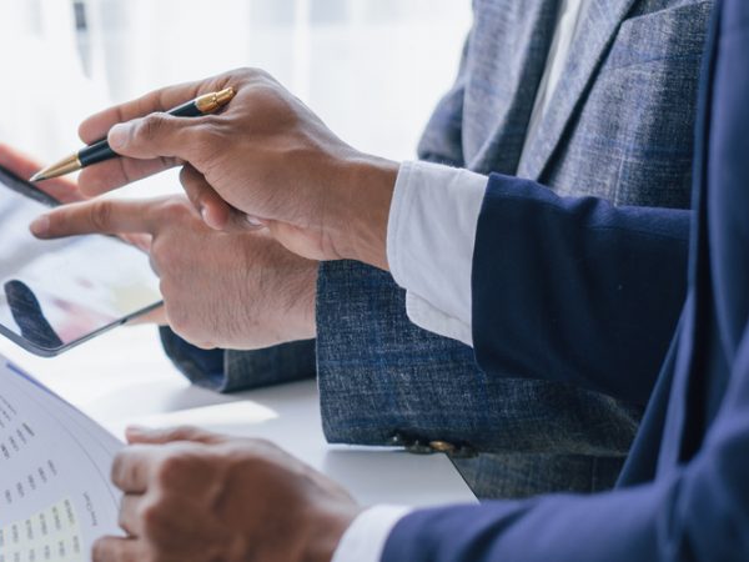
A string stretched from the white dress shirt cuff at (436,244) to the pen at (106,150) would measure 20.8 centimetres.
In this image, the depth of the pen at (106,150) is roughly 102.2 centimetres.
In this image, the depth of the white dress shirt cuff at (436,244) is roughly 92.3 centimetres.
Measured across, the pen at (106,150) comes to 1.2 centimetres.
